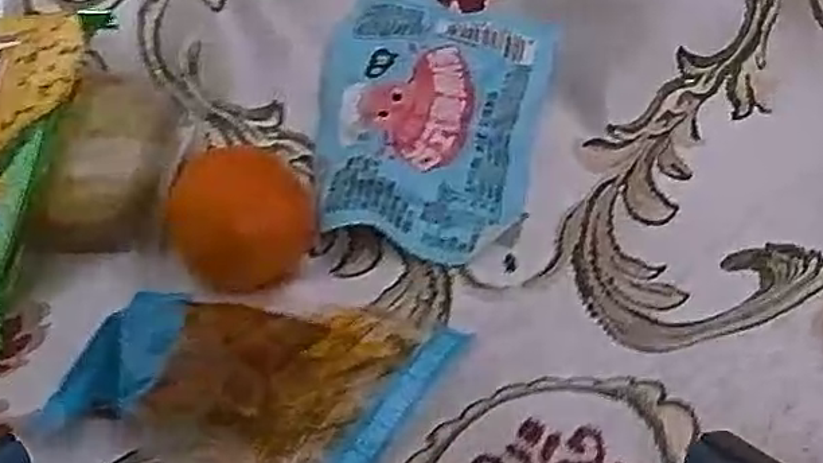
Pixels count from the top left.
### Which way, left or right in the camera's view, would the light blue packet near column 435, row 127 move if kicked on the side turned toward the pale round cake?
Right

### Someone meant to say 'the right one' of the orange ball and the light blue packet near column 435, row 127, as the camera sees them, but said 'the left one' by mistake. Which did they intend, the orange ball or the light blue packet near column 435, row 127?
The light blue packet

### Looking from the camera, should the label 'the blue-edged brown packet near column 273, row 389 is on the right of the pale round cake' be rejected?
No

